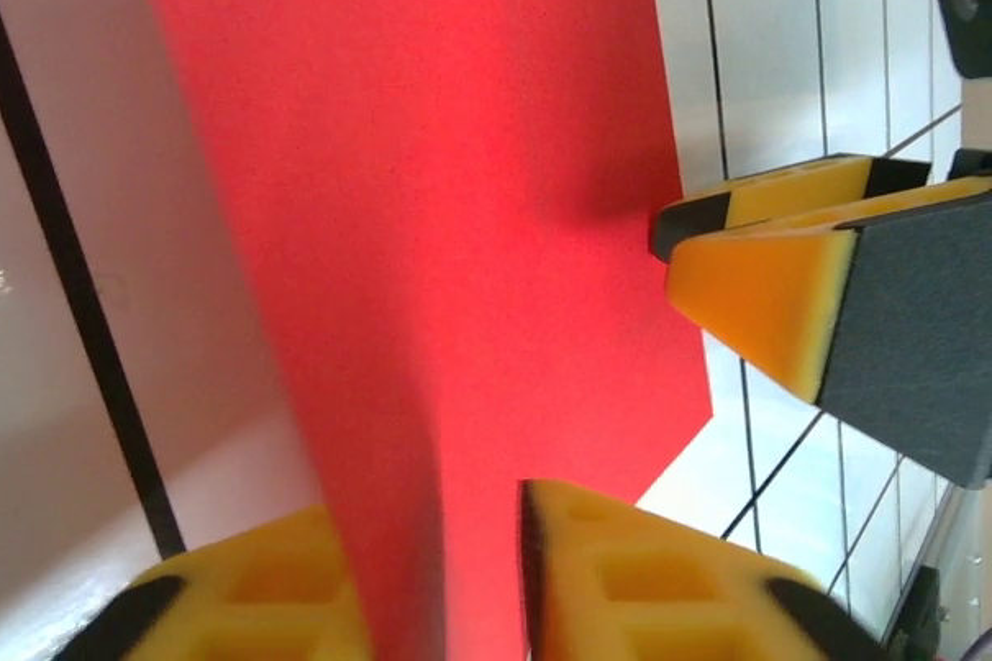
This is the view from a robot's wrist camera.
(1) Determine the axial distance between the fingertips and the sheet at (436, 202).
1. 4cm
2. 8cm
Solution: 1
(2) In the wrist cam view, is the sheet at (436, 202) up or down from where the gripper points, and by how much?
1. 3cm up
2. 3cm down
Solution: 1
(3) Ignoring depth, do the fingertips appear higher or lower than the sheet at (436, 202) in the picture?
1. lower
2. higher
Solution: 1
